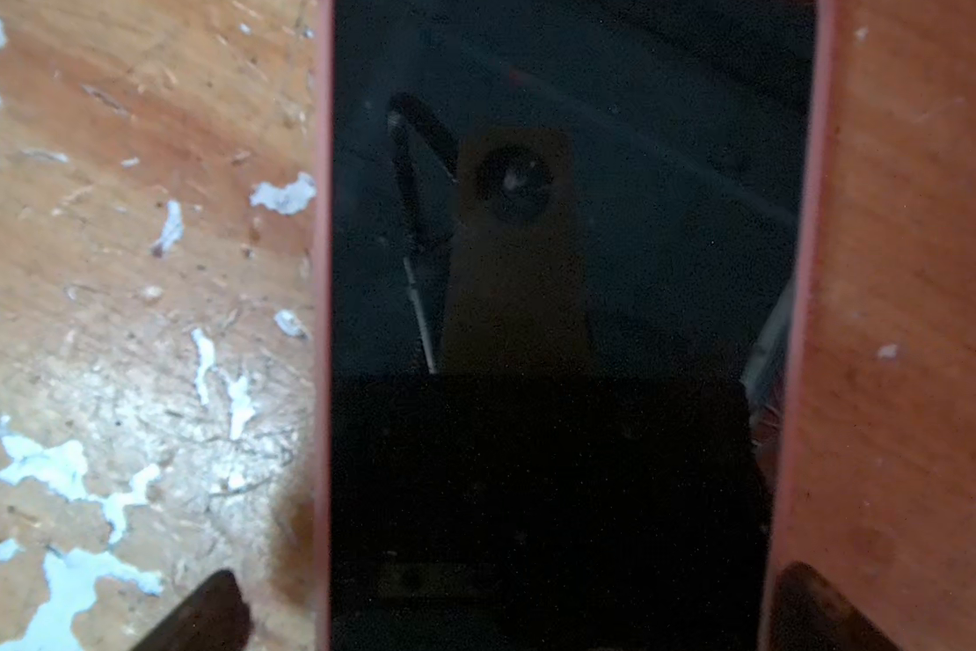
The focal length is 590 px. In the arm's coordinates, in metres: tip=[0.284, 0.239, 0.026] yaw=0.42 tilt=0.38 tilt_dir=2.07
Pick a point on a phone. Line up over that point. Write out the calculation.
Phone: pixel (573, 62)
Spot straight below the gripper: (504, 584)
Offset right in the image ≈ 0.011 m
Offset up in the image ≈ 0.079 m
Image right, in the arm's axes = (cos(yaw), sin(yaw)) = (cos(0.42), sin(0.42)) = (0.913, 0.408)
Image up, in the arm's axes = (-sin(yaw), cos(yaw)) = (-0.408, 0.913)
Move = offset right · image right + offset up · image up = 0.011 · (0.913, 0.408) + 0.079 · (-0.408, 0.913) = (-0.022, 0.077) m
Target = tip + move = (0.284, 0.239) + (-0.022, 0.077) = (0.262, 0.316) m
Distance to move = √((-0.022)² + 0.077²) = 0.080 m
Lined up to begin with (within 0.02 m)? 0.080 ≥ 0.02, so no
